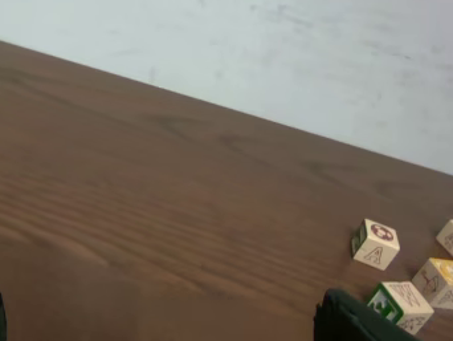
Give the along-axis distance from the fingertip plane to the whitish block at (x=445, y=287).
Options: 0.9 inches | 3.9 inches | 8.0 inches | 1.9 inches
8.0 inches
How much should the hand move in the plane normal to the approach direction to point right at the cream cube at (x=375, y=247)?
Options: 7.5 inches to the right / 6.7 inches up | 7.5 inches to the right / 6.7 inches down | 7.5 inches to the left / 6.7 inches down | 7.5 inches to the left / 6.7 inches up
7.5 inches to the right / 6.7 inches down
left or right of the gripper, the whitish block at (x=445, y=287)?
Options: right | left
right
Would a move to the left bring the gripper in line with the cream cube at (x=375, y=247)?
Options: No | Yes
No
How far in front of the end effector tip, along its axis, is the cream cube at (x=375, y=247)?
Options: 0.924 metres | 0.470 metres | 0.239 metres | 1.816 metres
0.239 metres
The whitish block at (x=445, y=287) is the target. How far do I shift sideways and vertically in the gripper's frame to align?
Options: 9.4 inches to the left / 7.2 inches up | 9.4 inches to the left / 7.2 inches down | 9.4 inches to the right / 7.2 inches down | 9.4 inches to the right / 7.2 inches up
9.4 inches to the right / 7.2 inches down
